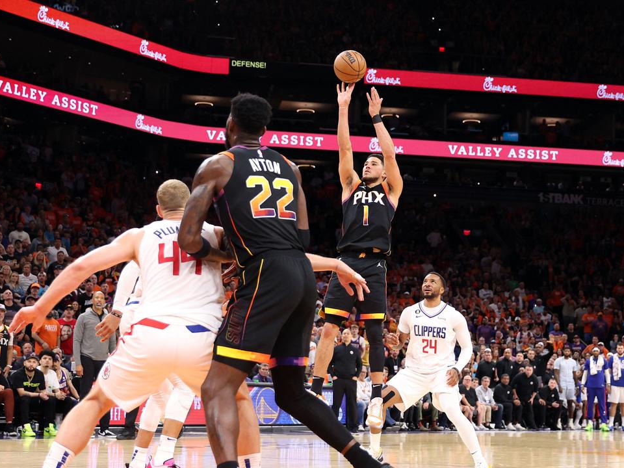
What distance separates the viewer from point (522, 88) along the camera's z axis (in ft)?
118

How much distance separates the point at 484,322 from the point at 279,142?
11.9 m

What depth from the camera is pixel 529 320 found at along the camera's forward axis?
27485mm

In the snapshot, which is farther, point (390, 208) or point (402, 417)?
point (402, 417)

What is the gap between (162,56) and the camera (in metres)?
32.7

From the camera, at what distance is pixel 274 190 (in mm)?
5501

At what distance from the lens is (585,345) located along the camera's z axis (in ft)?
88.9

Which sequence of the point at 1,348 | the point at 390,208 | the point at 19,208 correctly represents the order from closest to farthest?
the point at 390,208
the point at 1,348
the point at 19,208

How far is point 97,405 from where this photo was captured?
17.3ft

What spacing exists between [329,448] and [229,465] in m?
7.59

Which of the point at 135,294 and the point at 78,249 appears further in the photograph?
the point at 78,249

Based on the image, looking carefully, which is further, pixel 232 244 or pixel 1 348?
pixel 1 348

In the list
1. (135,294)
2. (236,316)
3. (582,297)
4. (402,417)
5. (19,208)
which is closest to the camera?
(236,316)

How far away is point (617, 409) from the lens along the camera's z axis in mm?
24965

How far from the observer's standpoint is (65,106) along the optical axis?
29331mm

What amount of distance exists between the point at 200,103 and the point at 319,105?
18.8 ft

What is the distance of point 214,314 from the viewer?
215 inches

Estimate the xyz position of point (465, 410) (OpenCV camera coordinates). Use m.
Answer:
(3.42, 3.94, 19.55)

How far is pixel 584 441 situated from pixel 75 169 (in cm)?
1967

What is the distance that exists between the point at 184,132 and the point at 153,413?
26.4 m

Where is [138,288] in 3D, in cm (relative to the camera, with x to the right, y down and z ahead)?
(-139, 44, 705)

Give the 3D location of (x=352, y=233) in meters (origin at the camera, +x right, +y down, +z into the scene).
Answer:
(0.44, 0.00, 9.41)

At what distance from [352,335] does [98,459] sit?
9.71 metres
